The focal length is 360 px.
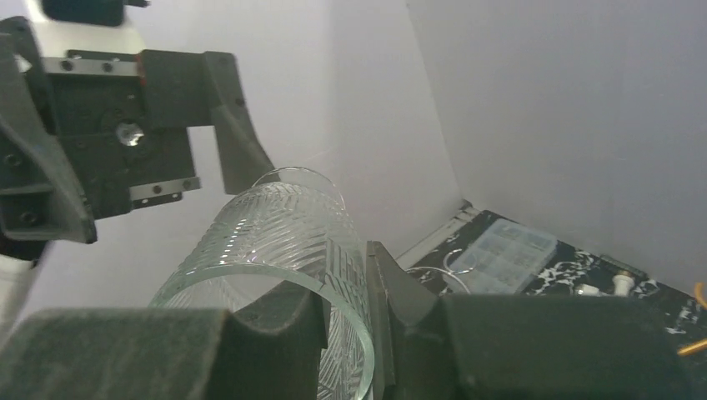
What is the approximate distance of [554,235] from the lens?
75.8 cm

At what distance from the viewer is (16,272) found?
280 millimetres

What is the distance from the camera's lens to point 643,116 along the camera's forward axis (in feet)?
1.60

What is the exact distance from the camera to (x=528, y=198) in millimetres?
768

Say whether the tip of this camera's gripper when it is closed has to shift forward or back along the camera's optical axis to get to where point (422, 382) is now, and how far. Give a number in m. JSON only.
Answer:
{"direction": "back", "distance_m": 0.105}

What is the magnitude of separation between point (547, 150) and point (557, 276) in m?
0.24

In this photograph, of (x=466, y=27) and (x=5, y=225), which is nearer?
(x=5, y=225)

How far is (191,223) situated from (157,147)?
48.0 centimetres

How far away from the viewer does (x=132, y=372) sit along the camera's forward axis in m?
0.03

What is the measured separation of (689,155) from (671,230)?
134 mm

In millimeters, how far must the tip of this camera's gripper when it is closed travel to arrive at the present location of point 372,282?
52

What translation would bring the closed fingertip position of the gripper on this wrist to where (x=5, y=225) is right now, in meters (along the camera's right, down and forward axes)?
(-0.166, -0.007, 0.029)

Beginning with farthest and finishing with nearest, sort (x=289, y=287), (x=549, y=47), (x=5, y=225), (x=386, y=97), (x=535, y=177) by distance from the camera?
(x=386, y=97)
(x=535, y=177)
(x=549, y=47)
(x=5, y=225)
(x=289, y=287)

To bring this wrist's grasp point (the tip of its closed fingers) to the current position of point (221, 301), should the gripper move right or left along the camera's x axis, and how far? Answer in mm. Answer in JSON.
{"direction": "left", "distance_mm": 40}

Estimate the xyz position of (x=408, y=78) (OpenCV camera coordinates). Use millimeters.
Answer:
(120, -279, 805)

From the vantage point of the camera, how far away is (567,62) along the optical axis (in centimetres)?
53.5

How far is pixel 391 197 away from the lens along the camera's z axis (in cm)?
89.3

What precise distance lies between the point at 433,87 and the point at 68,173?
0.79 meters

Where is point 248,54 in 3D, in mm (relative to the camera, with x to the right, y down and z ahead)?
(-188, -264, 636)

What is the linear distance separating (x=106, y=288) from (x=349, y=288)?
72.2 centimetres

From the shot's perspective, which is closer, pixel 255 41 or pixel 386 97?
pixel 255 41

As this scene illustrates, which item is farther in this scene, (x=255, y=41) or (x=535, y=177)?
(x=535, y=177)

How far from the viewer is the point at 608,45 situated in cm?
47.6

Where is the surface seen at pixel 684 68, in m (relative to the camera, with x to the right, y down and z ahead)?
(0.390, -0.159, 0.422)

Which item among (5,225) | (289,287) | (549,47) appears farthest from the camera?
(549,47)

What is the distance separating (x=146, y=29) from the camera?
1.817 feet

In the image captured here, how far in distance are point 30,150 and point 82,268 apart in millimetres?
584
